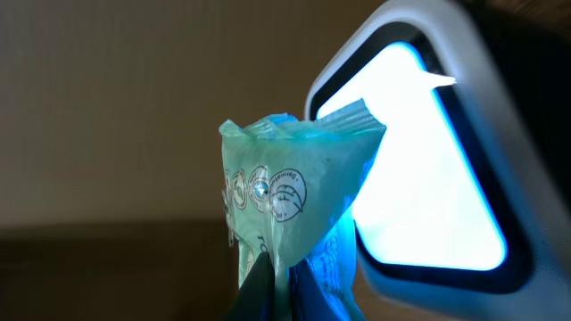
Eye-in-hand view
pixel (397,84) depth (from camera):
9.7 centimeters
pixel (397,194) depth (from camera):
10.7 centimeters
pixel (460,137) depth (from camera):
8.1 centimeters
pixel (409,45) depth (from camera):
9.1 centimeters
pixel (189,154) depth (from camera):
36.1 centimeters
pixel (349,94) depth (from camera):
12.1 centimeters
